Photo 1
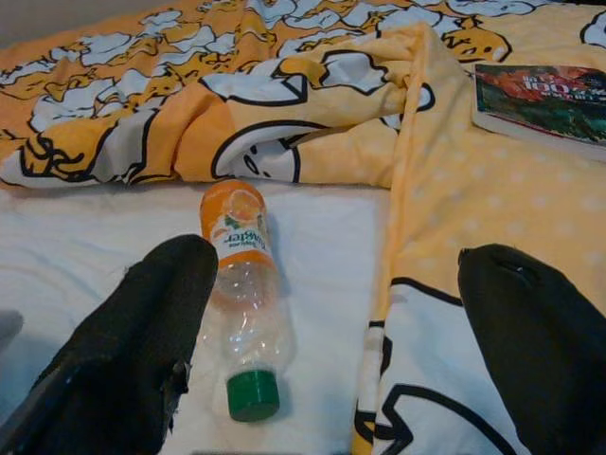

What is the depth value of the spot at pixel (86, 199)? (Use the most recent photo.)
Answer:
Roughly 413 mm from the viewpoint.
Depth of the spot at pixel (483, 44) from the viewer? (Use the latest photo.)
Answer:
Estimated at 544 mm.
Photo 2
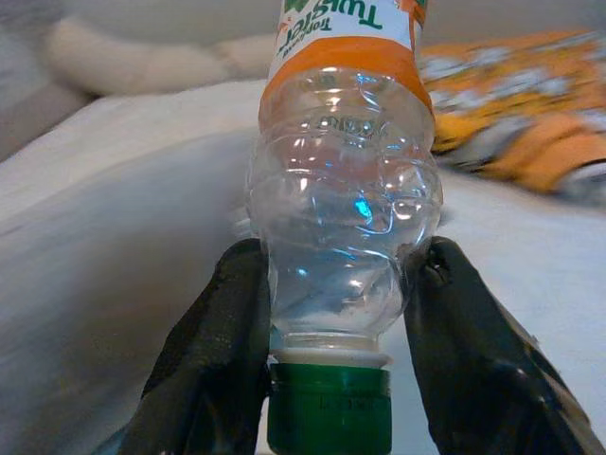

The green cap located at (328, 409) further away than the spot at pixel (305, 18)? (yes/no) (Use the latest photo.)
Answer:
no
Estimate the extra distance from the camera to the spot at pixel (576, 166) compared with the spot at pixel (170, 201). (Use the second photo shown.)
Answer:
Looks like 172 mm.
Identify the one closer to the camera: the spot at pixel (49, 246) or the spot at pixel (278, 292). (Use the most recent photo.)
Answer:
The spot at pixel (278, 292), it seems.
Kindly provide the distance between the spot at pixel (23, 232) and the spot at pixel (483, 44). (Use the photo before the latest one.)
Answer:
They're about 623 mm apart.
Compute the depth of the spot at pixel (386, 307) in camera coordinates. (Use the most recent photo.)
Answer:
It's roughly 84 mm from the lens.
